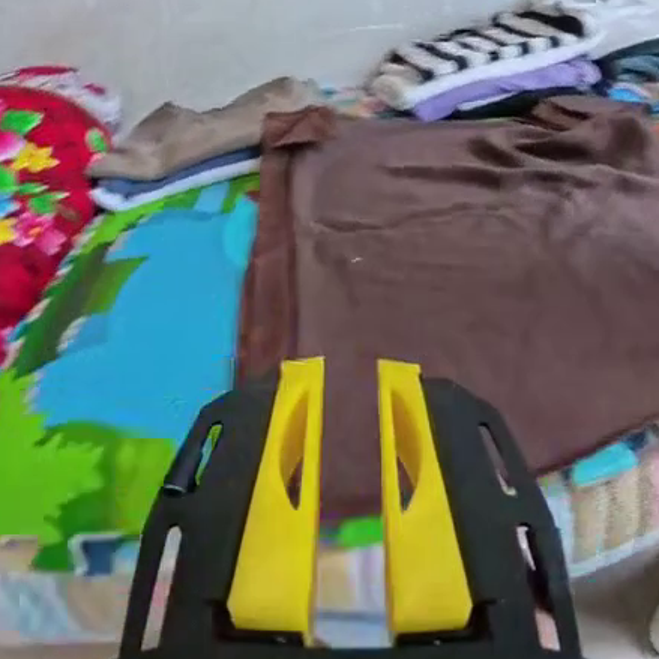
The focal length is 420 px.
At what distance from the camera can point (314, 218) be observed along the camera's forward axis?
1.835 ft

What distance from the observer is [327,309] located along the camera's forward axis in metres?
0.419

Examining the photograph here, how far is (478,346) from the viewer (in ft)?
1.175

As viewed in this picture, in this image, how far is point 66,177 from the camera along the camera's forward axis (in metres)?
0.677

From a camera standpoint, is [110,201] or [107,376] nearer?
[107,376]

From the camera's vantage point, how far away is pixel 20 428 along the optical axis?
376 mm

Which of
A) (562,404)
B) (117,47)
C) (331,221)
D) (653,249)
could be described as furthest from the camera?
(117,47)

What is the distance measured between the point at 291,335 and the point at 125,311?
0.778ft

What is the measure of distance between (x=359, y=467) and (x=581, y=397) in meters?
0.191

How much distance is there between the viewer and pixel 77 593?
286mm

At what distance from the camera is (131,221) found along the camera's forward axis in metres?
0.696

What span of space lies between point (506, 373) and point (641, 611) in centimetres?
75.3

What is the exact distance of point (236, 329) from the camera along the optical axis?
0.438m

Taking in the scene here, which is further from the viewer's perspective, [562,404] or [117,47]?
[117,47]

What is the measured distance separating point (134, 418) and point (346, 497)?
219 mm

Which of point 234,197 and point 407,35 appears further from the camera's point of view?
point 407,35

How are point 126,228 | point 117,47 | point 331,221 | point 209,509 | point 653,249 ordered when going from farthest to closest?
1. point 117,47
2. point 126,228
3. point 331,221
4. point 653,249
5. point 209,509

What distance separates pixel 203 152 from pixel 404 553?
79.3 centimetres

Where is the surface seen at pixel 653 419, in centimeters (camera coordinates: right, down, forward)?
(26.1, 7.0, 27.3)

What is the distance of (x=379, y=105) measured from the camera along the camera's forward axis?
0.968m

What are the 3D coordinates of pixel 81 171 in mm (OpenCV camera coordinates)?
(-476, -304, 710)

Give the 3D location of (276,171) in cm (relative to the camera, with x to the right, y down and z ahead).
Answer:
(-8.9, -26.0, 67.5)

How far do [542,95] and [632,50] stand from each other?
291 mm
